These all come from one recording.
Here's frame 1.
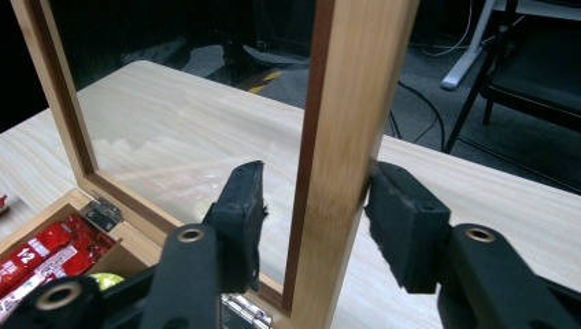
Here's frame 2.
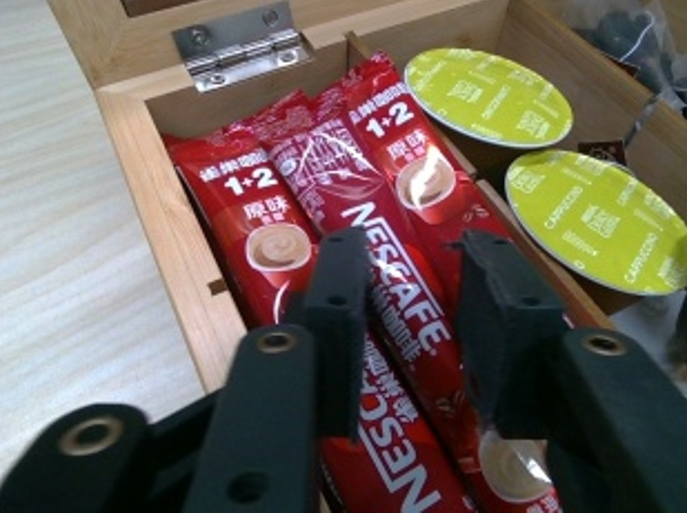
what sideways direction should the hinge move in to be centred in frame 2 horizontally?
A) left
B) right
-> B) right
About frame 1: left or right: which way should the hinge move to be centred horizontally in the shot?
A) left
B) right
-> B) right
